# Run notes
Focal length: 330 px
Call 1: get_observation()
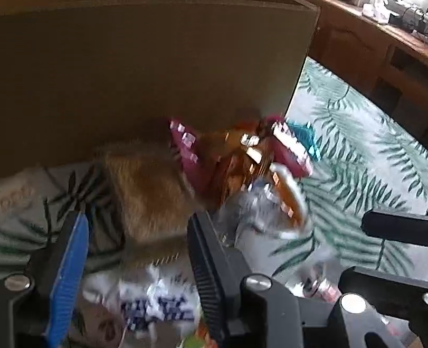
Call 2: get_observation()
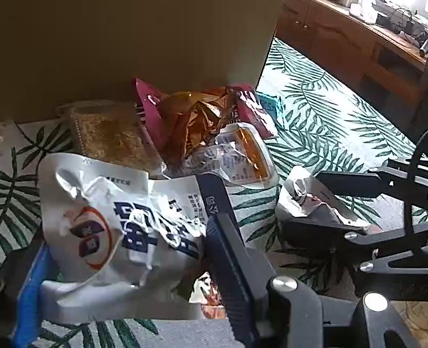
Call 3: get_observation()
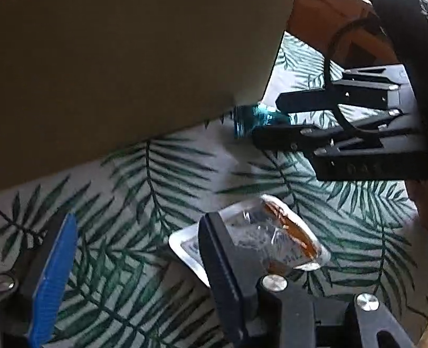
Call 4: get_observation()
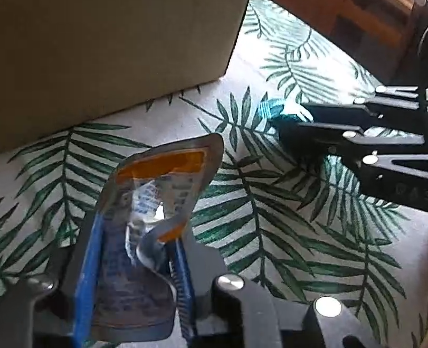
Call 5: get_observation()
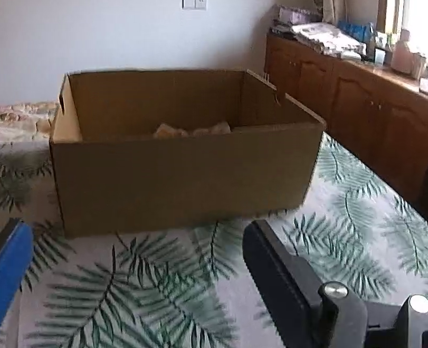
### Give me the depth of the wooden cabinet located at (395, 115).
Somewhere near 1.340 m.

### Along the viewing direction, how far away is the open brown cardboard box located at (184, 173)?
Approximately 0.327 m.

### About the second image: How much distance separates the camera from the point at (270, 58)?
0.448 m.

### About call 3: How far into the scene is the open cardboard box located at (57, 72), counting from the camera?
Close to 0.140 m.

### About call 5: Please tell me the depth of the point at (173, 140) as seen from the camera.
Roughly 0.301 m.

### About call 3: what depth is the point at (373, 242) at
Roughly 0.216 m from the viewpoint.

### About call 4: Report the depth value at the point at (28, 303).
It's roughly 0.065 m from the lens.

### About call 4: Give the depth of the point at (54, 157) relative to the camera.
That's 0.159 m.

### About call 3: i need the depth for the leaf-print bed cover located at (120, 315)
Roughly 0.145 m.

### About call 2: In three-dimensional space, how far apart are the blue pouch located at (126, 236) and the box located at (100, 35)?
Estimated: 0.163 m.

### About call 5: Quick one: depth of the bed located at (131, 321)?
Roughly 0.259 m from the viewpoint.

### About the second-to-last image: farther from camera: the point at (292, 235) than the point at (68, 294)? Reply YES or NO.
YES

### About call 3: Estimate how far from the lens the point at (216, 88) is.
I'd estimate 0.238 m.

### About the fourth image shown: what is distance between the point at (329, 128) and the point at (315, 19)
Around 1.209 m, point to point.

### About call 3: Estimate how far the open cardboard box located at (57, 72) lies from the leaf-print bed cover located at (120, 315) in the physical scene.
~0.125 m

